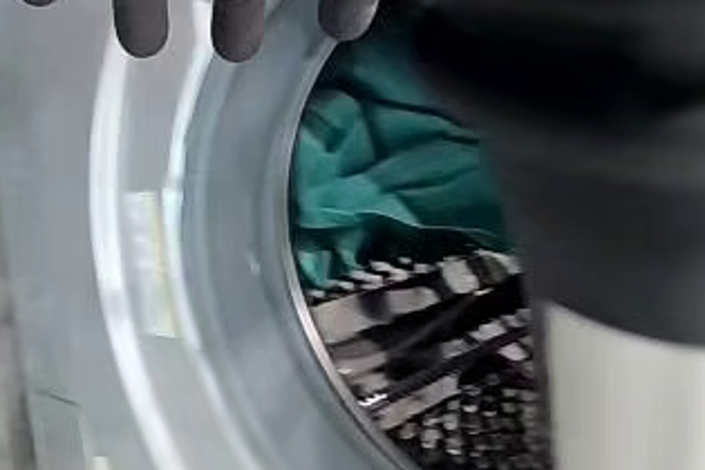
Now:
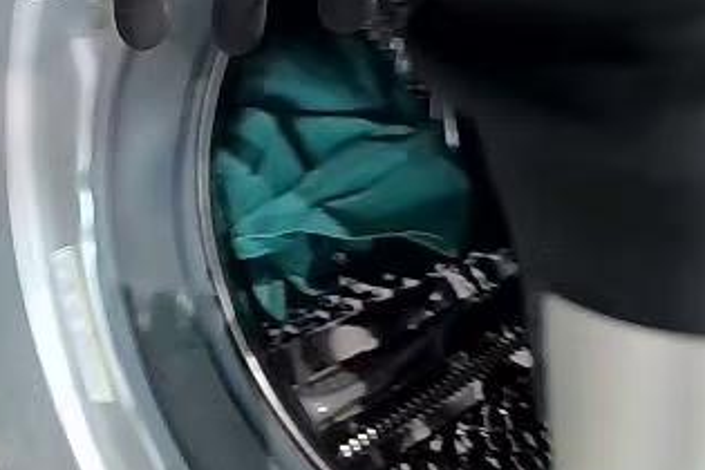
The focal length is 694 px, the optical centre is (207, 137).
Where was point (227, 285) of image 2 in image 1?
[290, 250]
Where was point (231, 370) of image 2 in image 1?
[289, 326]
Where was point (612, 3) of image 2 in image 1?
on the gripper
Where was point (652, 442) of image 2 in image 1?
on the gripper
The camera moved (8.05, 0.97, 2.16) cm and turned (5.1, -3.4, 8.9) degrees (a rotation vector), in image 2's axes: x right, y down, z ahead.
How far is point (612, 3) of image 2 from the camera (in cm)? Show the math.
Same point in image 1: it moves with the camera, so can't triangulate
Depth ≈ 5.3 cm
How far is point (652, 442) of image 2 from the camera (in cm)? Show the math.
Same point in image 1: it moves with the camera, so can't triangulate
Depth ≈ 7.3 cm
